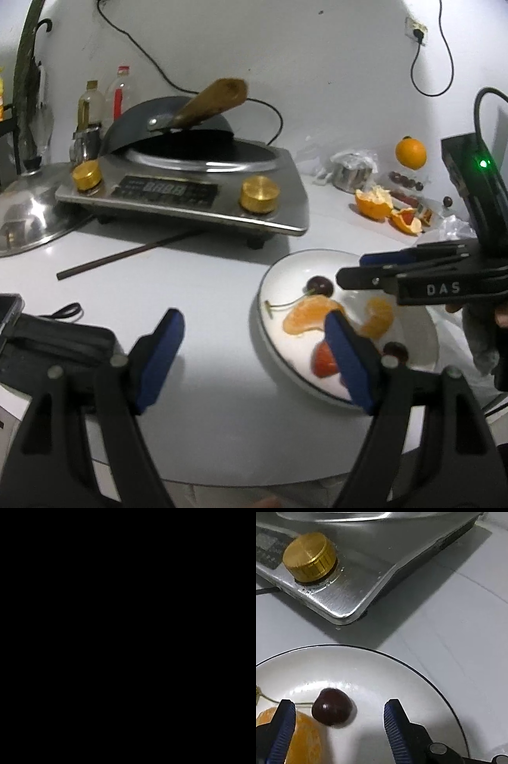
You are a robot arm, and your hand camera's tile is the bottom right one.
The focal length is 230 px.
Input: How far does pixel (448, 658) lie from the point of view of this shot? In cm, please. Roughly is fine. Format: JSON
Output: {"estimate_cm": 21}
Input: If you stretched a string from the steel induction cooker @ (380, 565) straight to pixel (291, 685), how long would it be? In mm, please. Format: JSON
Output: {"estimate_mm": 114}
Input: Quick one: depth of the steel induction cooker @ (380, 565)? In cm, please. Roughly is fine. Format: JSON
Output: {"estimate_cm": 17}
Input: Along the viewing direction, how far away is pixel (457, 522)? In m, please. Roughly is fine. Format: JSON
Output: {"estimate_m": 0.23}
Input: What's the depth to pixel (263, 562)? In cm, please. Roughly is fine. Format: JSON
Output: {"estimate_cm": 20}
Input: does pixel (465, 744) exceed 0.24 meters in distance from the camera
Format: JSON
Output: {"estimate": false}
